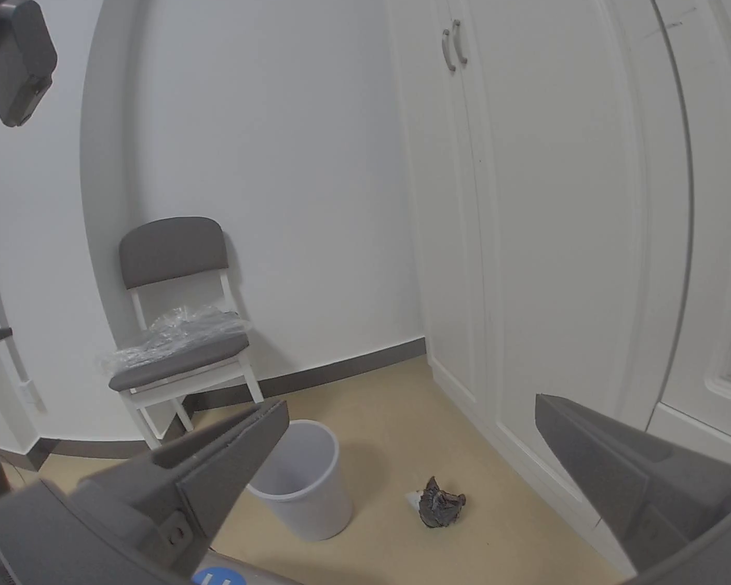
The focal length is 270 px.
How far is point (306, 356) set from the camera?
1160mm

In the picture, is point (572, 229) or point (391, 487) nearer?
point (572, 229)

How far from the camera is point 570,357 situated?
14.03 inches

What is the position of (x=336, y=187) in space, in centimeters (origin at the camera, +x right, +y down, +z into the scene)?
(-12.2, -40.9, 101.2)

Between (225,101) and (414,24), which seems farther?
(225,101)

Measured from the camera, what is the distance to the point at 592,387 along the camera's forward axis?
12.54 inches

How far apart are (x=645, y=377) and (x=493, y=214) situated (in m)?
0.380

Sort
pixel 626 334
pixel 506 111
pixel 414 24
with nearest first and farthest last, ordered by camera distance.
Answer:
pixel 626 334, pixel 506 111, pixel 414 24

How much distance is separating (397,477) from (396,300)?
0.709 m

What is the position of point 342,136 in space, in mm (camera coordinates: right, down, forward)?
(-106, -609, 963)

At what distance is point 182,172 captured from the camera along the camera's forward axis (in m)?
0.866

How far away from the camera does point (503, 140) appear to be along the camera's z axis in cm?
38.6

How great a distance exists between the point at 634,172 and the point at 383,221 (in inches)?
36.94

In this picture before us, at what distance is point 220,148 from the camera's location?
87.6 centimetres

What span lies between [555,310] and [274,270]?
951mm

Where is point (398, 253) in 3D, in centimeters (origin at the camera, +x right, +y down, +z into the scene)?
(14.3, -16.5, 113.8)

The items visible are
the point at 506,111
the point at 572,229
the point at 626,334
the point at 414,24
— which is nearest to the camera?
the point at 626,334

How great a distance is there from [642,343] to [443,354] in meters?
0.684

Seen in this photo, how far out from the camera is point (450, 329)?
0.790 m

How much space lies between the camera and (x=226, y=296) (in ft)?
3.189

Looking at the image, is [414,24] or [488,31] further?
[414,24]

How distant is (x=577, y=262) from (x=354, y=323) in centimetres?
94.7

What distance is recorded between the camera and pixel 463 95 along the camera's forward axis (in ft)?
1.465
